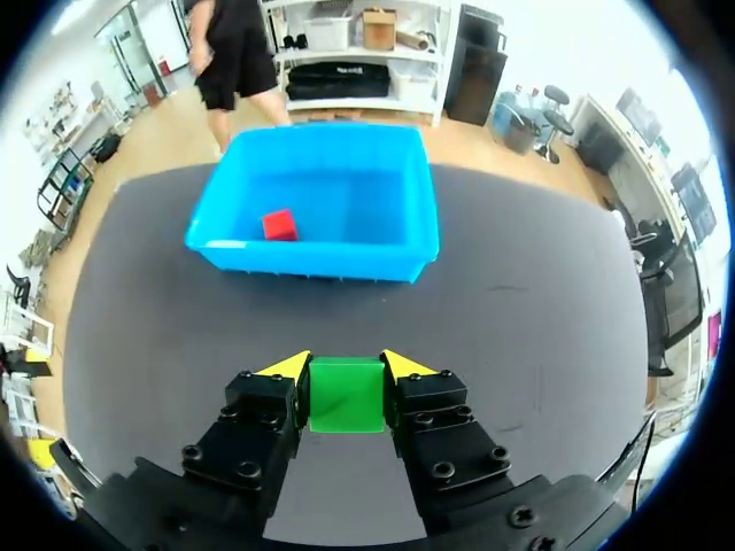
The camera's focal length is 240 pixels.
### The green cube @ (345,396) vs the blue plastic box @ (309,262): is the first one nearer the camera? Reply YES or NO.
YES

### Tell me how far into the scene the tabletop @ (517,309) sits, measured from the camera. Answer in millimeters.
228 millimeters

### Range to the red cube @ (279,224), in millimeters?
239 millimeters

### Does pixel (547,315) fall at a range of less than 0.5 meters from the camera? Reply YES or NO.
YES

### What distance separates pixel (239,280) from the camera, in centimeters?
24.9 centimeters

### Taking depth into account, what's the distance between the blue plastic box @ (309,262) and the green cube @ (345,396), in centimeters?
13.6 centimeters

